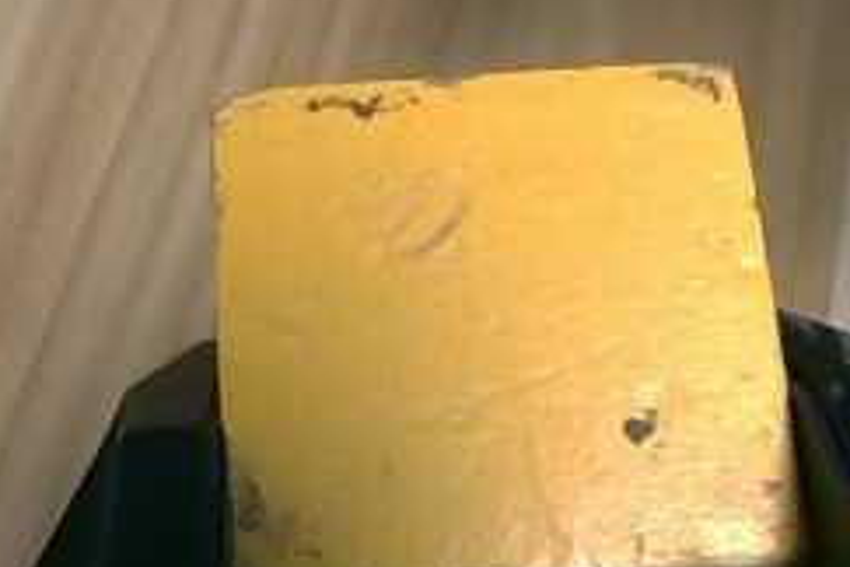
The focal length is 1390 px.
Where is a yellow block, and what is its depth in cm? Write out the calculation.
Position in the image: (498, 351)
Edge pixels: (222, 364), (774, 326)
Span in the image = √((774 − 222)² + (364 − 326)²) = 553 px
Real span ≈ 4.2 cm
Depth = focal length × real span ÷ span in the image = 1390 × 4.2 ÷ 553 = 10.6 cm
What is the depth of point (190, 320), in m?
0.25
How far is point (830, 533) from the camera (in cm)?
9.6
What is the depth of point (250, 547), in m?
0.10
